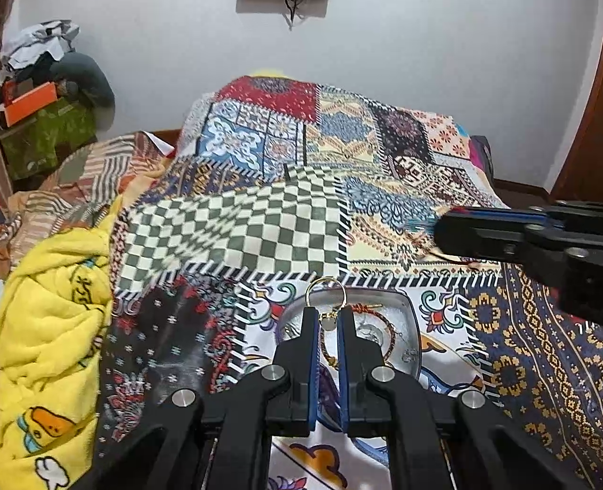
Which is closest to the camera between the spot at (320, 236) and the patchwork bedspread at (376, 166)?
=> The spot at (320, 236).
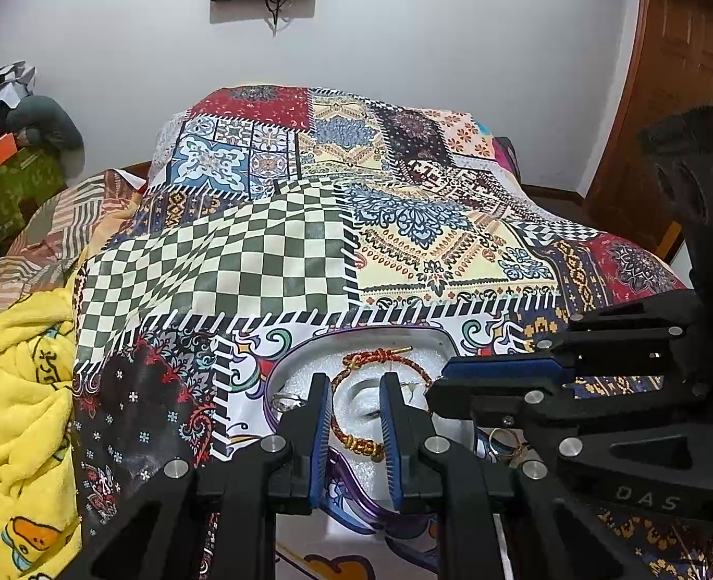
Which is closest to the camera between the spot at (333, 360) and the spot at (508, 234)?
=> The spot at (333, 360).
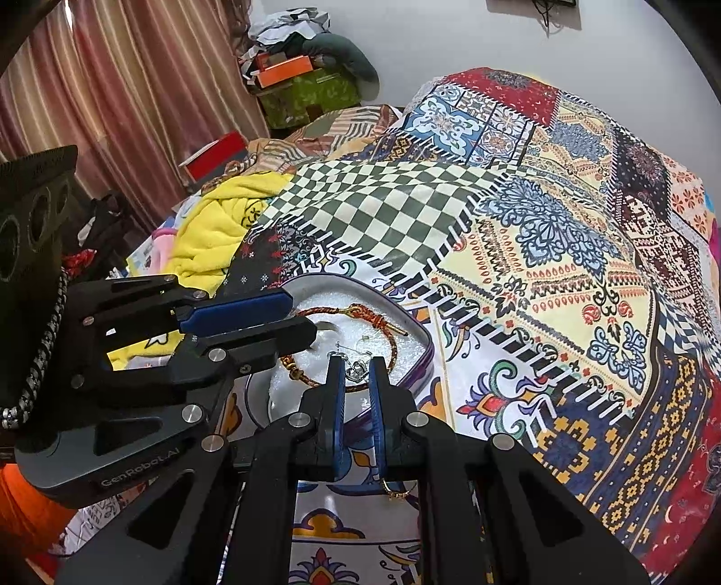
Which is closest to the camera between the spot at (193, 159) and the spot at (155, 132)?
=> The spot at (193, 159).
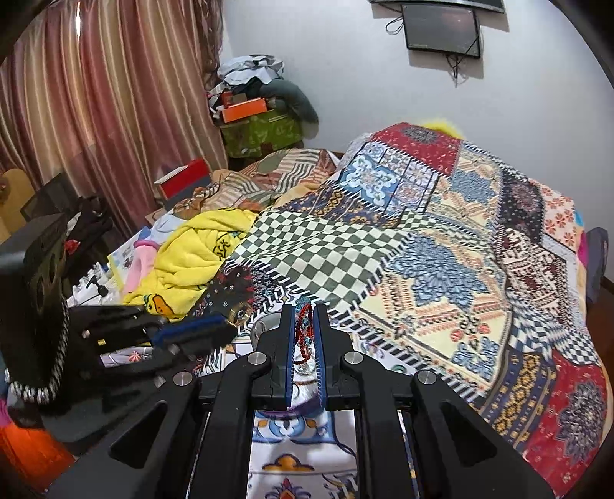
Which is closest to the camera between the red box at (188, 177) and the spot at (152, 136)?
=> The red box at (188, 177).
